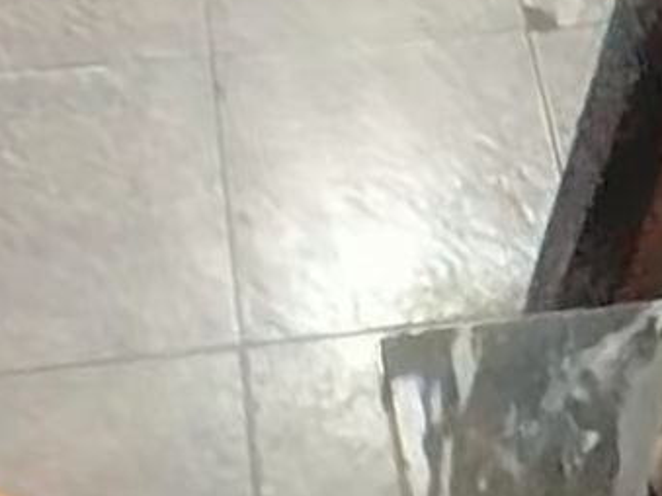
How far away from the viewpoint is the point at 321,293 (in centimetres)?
160.1

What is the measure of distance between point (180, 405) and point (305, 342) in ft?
0.497

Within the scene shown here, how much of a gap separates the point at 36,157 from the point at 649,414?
4.079ft

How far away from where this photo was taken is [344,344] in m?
1.556

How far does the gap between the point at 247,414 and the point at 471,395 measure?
0.918 metres

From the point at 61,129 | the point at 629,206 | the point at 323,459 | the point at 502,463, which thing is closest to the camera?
the point at 502,463

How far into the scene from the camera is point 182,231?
1.683 meters

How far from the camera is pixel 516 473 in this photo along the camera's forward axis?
0.590 metres

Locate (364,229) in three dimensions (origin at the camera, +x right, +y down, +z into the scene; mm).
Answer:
(40, -22, 1645)

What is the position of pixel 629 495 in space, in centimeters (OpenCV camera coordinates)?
(12.7, 10.5, 58.3)

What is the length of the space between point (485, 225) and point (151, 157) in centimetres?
41.4

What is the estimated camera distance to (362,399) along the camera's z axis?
60.56 inches

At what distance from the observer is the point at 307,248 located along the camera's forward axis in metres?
1.641

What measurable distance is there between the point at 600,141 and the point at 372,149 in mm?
560

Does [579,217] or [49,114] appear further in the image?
[49,114]

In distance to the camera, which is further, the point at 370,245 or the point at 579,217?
the point at 370,245

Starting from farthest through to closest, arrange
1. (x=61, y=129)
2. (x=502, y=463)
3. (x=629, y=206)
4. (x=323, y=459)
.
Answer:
1. (x=61, y=129)
2. (x=323, y=459)
3. (x=629, y=206)
4. (x=502, y=463)

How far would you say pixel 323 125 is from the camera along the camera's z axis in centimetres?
173.7

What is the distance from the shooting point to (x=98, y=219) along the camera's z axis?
1.687 meters

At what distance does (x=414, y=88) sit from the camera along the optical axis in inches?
68.98

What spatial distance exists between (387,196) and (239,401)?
0.326 metres

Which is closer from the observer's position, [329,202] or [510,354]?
[510,354]

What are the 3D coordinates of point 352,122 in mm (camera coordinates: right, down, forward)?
(27, -156, 1731)
